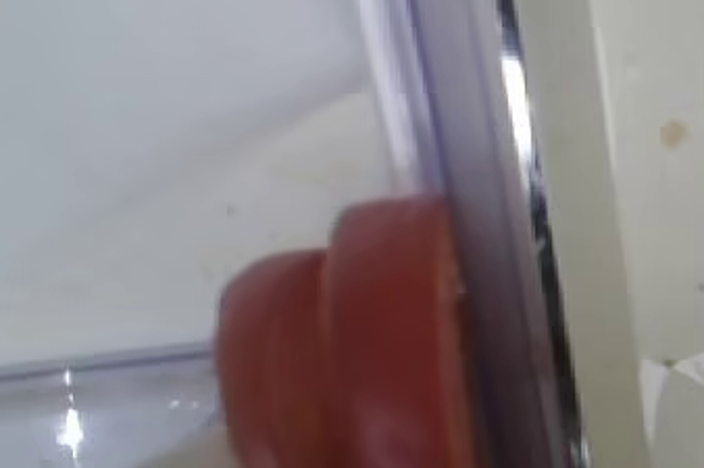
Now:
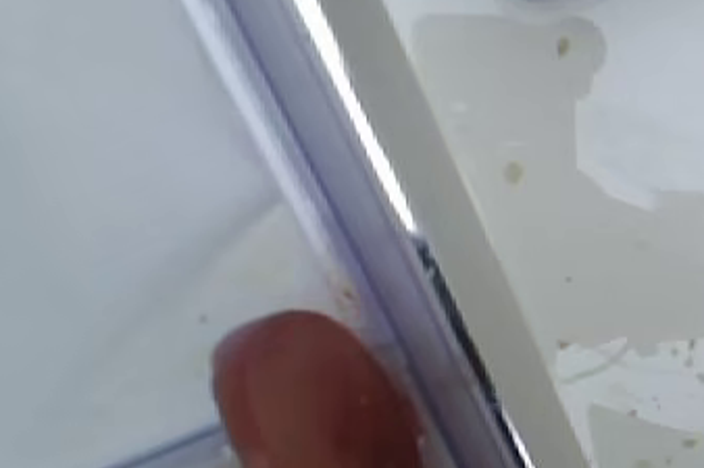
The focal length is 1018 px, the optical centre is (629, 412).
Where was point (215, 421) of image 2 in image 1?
[215, 337]
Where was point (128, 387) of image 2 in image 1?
[116, 268]
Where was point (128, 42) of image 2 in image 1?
out of view
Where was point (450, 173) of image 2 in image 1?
[593, 112]
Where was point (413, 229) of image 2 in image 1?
[532, 180]
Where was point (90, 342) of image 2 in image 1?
[83, 199]
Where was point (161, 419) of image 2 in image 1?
[149, 317]
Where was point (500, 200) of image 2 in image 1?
[646, 164]
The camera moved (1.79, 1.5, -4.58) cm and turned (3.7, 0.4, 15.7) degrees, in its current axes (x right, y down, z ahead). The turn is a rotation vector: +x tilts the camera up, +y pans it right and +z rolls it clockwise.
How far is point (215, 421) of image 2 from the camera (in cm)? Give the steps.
In image 1: (215, 337)
Lens distortion: small
Corrected for the turn = (215, 337) rotated by (-3.7, -0.4, -15.7) degrees = (210, 518)
Shift in y = 518 − 421 = 97 px
Pixels from centre = 518 − 412 = 106 px
Depth = (focal length × move down − pixels from centre × move ahead) / shift = (1018 × 1.5 − 106 × (-4.58)) / 97 = (1527 − (-485.48)) / 97 = 2012.48 / 97 = 20.7 cm
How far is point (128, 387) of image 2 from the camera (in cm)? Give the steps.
In image 1: (116, 268)
Lens distortion: small
Corrected for the turn = (116, 268) rotated by (-3.7, -0.4, -15.7) degrees = (98, 478)
Shift in y = 478 − 387 = 91 px
Pixels from centre = 478 − 412 = 66 px
Depth = (focal length × move down − pixels from centre × move ahead) / shift = (1018 × 1.5 − 66 × (-4.58)) / 91 = (1527 − (-302.28)) / 91 = 1829.28 / 91 = 20.1 cm
